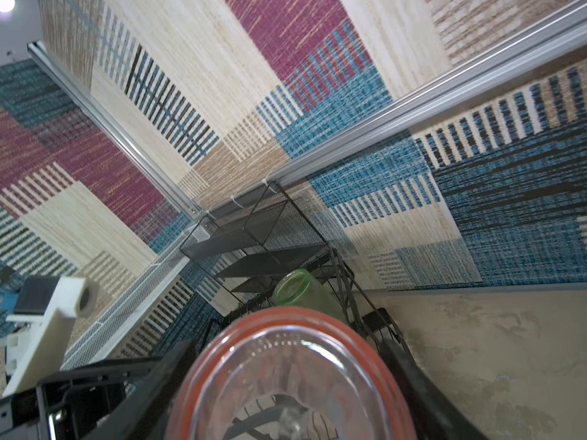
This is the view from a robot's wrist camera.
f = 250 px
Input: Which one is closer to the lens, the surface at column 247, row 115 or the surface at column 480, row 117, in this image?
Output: the surface at column 480, row 117
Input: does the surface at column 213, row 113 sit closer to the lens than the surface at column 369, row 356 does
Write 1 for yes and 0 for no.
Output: 0
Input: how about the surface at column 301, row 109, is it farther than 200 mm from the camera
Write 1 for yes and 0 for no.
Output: 1
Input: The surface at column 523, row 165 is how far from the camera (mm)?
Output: 361 mm
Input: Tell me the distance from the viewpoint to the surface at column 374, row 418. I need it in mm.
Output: 77 mm
